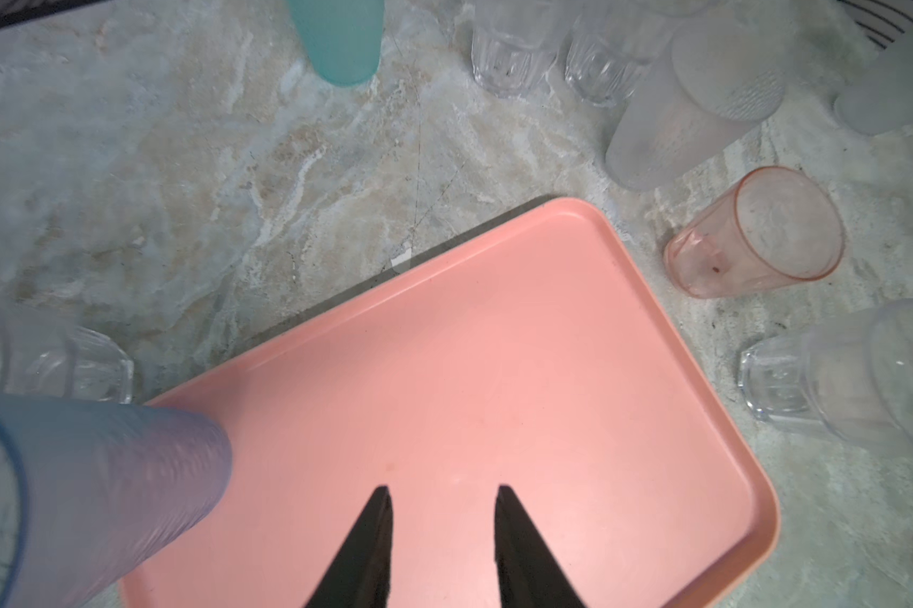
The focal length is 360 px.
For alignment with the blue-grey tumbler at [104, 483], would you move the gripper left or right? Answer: Left
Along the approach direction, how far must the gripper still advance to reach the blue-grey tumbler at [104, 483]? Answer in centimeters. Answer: Roughly 2.0 cm
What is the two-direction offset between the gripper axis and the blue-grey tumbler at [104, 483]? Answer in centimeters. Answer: Left: 11.6 cm; down: 2.2 cm
